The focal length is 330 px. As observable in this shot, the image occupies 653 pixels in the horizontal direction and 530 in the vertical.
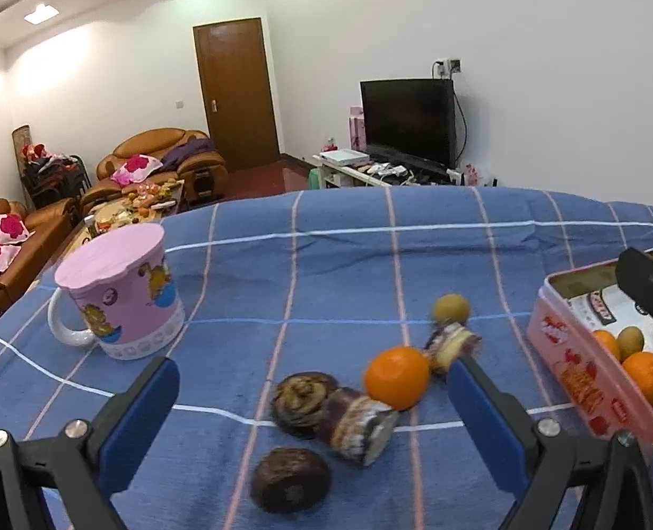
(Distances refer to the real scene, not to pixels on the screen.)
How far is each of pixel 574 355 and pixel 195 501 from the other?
0.23 m

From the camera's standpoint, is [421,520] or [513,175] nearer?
[421,520]

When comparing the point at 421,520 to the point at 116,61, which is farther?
the point at 116,61

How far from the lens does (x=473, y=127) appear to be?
54.51 inches

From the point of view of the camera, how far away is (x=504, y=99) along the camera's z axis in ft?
3.78

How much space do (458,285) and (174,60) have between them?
431.2 cm

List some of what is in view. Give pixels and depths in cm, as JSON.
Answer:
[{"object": "table", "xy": [353, 265], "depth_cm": 28.2}, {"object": "pink mug", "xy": [122, 292], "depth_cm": 19.6}, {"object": "wrapped roll cake", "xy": [361, 427], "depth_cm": 13.5}, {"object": "small yellowish fruit", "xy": [451, 309], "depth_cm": 22.1}, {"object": "orange", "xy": [397, 378], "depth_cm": 16.6}]

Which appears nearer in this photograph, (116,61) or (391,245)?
(391,245)

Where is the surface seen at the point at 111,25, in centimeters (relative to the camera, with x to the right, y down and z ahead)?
(-261.7, -300.4, 250.9)

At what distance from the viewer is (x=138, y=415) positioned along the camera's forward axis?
7.1 centimetres

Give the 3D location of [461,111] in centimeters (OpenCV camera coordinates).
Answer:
(69.0, -77.2, 140.9)

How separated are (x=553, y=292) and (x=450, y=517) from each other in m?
0.15

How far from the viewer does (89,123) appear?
293.2 cm

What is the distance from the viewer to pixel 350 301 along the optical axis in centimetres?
26.1

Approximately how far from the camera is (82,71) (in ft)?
8.54

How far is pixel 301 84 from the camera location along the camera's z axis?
3.11 m

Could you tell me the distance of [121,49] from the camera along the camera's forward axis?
107.58 inches

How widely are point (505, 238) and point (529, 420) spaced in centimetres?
23.8
